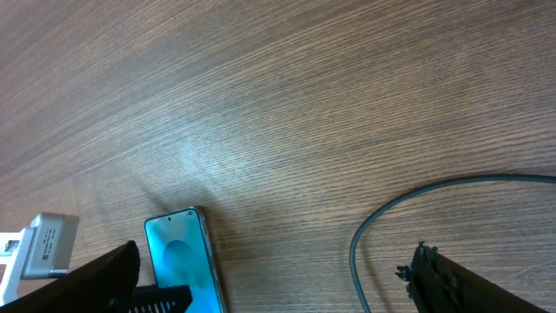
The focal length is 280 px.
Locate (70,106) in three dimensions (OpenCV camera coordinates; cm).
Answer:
(-24.1, -5.8, 32.9)

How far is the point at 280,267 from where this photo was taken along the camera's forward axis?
22.6 cm

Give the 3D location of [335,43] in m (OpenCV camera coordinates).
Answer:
(0.046, -0.084, 0.211)

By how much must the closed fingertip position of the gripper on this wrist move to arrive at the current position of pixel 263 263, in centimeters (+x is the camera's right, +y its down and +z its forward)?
(-0.9, 5.4, 13.7)

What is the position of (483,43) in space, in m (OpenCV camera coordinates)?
(0.131, -0.071, 0.176)

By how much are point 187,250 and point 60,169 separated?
207 millimetres

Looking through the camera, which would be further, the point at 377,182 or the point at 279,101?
the point at 279,101

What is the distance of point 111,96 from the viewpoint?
0.303m

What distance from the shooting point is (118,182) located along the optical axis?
0.296m

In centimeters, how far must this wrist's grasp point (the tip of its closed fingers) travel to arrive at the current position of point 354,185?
12.5

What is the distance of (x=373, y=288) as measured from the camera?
0.654ft

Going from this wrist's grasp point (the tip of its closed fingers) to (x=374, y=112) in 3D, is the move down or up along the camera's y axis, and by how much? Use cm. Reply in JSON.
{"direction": "up", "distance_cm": 6.6}

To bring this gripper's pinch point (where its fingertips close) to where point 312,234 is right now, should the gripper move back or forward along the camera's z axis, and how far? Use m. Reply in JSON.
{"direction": "forward", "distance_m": 0.121}

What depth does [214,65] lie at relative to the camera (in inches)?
9.92

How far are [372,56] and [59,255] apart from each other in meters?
0.254

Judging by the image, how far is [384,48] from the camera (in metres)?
0.198

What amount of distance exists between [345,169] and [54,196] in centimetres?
34.6

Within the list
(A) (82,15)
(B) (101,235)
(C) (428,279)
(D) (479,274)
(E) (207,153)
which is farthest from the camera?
(A) (82,15)

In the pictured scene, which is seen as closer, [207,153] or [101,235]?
[207,153]

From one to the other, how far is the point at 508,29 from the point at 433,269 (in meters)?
0.173

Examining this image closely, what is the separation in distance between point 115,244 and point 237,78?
0.715 feet

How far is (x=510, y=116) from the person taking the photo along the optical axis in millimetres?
170

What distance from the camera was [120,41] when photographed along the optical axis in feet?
0.981

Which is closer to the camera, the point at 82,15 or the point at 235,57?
the point at 235,57

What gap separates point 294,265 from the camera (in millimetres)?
222

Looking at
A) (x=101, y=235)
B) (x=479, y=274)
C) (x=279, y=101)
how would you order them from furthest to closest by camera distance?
(x=101, y=235) → (x=279, y=101) → (x=479, y=274)

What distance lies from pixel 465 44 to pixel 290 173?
0.146 metres
